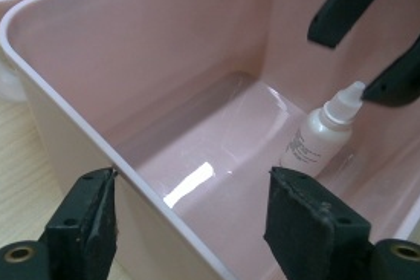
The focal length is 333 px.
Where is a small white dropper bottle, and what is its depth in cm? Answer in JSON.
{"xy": [318, 138], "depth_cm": 21.8}
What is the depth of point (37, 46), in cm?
14.4
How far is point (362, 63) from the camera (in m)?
0.235
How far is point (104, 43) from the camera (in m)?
0.179
